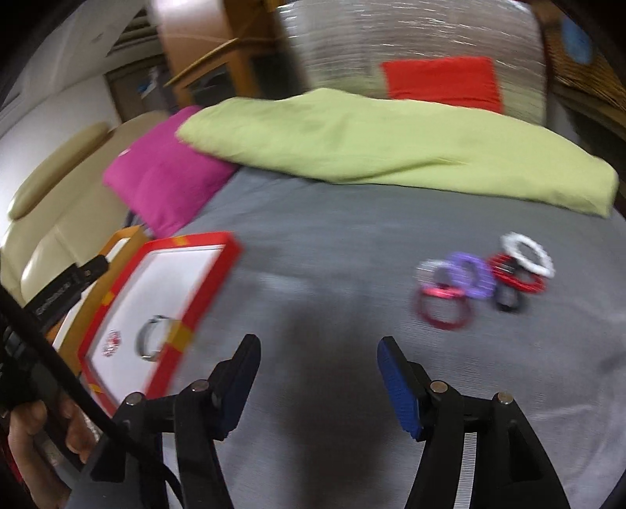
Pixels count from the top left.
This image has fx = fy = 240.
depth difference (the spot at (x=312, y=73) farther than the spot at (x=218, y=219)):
13 inches.
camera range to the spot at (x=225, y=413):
3 inches.
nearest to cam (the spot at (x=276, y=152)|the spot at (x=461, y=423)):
The spot at (x=461, y=423).
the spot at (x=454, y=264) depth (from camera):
8 inches.
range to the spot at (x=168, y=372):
8 inches.
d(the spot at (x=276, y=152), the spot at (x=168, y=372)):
14 inches.
